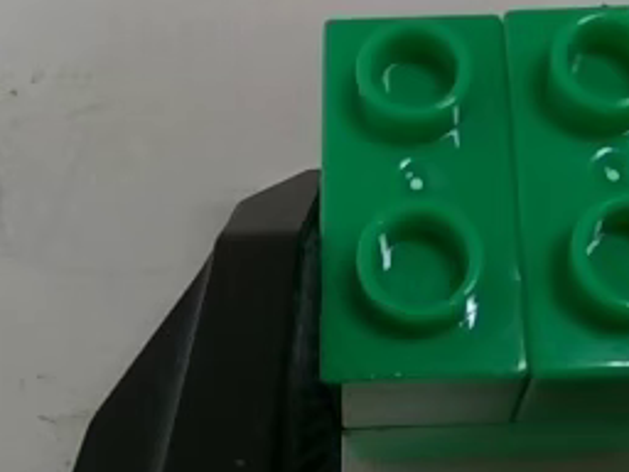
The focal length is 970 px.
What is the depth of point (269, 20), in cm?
12.6
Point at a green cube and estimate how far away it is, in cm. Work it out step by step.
Position in the image: (423, 328)
Endpoints: (320, 225), (514, 219)
Size in the image = √((514 − 320)² + (225 − 219)²) = 194 px
True size ≈ 1.6 cm
Depth = focal length × true size / size in the image = 970 × 1.6 / 194 = 8.0 cm
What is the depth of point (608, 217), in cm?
7.6
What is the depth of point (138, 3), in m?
0.127
